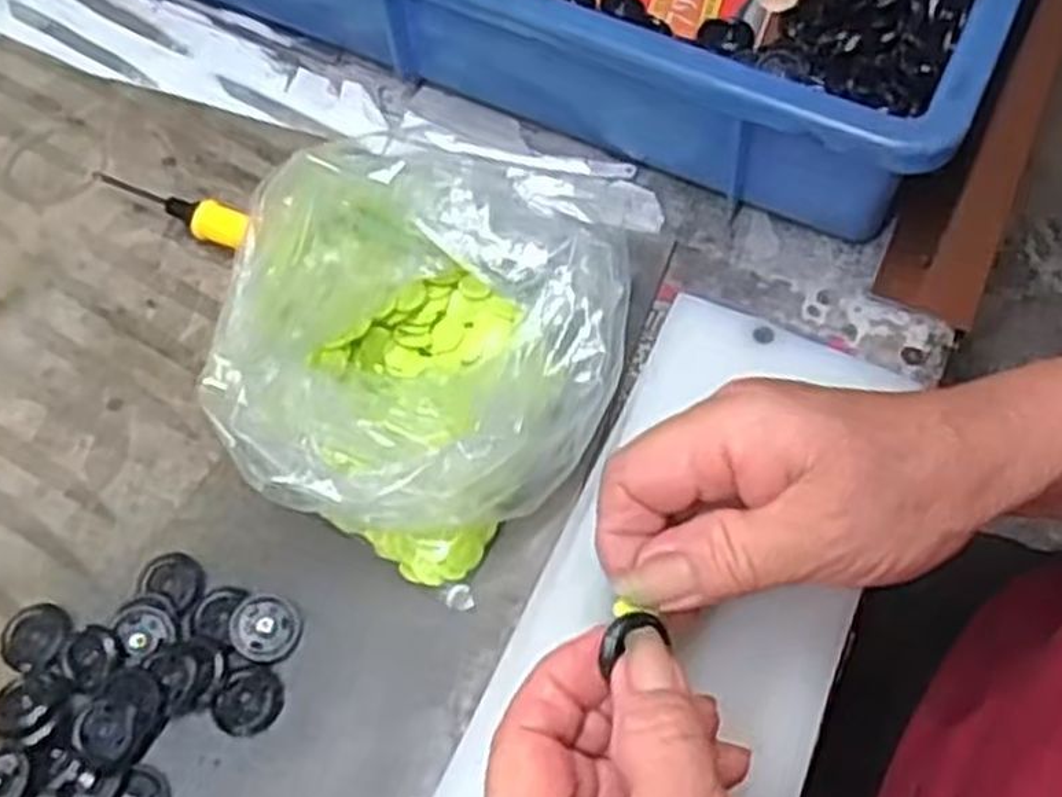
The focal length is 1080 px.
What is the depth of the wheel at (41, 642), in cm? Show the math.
Edge pixels: (0, 636), (73, 636)
True span ~ 2.2 cm
Span in the image = 73 - 0 = 73 px
Distance from the camera = focal length * true span / span in the image = 1080 * 2.2 / 73 = 32.5 cm
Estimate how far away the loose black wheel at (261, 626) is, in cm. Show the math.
Edge pixels: (228, 631), (301, 631)
True span ~ 2.2 cm
Span in the image = 301 - 228 = 73 px
Distance from the camera = focal length * true span / span in the image = 1080 * 2.2 / 73 = 32.5 cm
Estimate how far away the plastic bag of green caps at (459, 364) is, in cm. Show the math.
Edge pixels: (529, 159), (410, 583)
True span ~ 14.5 cm
Span in the image = sqrt((529 - 410)**2 + (583 - 159)**2) = 440 px
Distance from the camera = focal length * true span / span in the image = 1080 * 14.5 / 440 = 35.6 cm
